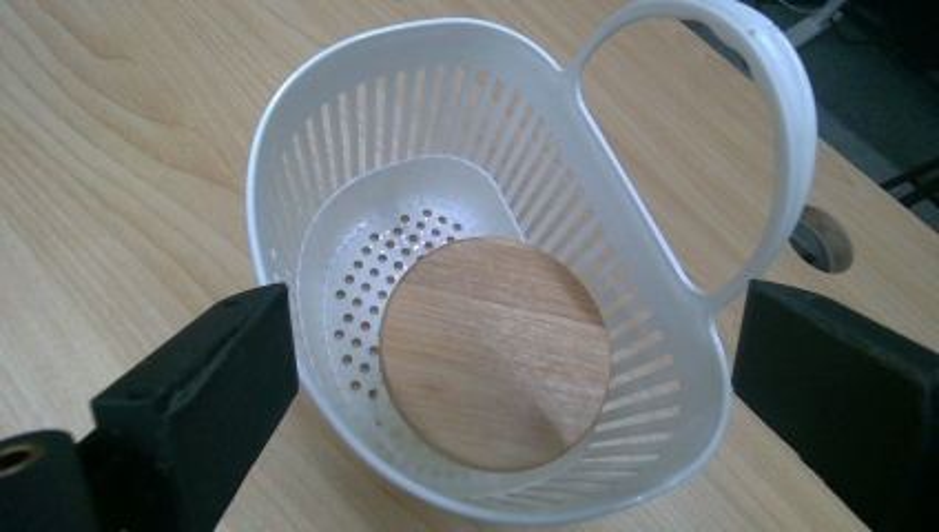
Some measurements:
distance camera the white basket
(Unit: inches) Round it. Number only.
9
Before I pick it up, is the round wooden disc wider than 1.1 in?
yes
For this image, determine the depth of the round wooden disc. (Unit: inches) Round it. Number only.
5
